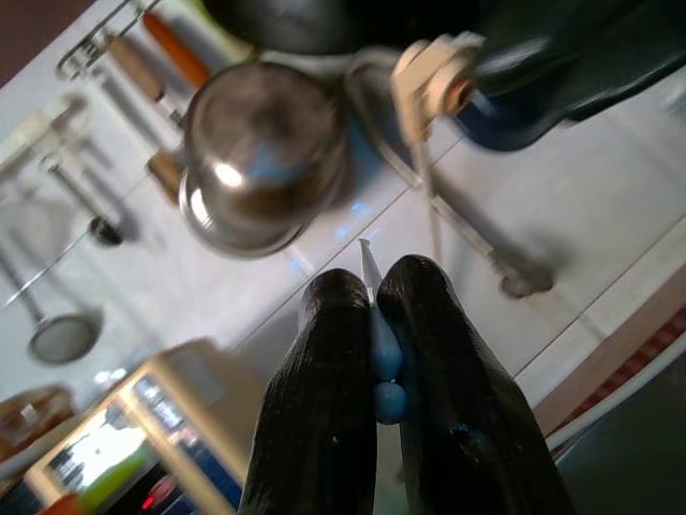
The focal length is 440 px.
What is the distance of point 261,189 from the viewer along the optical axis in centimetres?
42.1

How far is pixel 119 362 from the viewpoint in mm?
529

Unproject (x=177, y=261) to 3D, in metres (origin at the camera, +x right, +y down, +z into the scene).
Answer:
(-0.212, 0.007, 0.541)

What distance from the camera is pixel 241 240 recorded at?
0.508 metres

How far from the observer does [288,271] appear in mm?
527

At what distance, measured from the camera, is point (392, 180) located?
52.8cm

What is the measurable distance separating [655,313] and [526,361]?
13.8cm

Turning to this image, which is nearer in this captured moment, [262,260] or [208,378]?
[208,378]

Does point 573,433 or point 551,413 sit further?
point 551,413

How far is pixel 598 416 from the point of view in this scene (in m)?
0.385

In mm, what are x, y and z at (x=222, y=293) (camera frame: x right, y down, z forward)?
(-152, 46, 531)

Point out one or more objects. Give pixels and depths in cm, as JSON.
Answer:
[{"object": "steel pot", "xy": [263, 156], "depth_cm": 41.5}, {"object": "sticks", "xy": [372, 323], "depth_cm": 8.3}]

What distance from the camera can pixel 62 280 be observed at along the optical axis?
21.58 inches

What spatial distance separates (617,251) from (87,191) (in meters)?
0.658

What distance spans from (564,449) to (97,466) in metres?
0.395

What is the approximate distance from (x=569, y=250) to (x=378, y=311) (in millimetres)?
477

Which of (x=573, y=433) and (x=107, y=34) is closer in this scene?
(x=573, y=433)

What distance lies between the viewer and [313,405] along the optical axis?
60mm
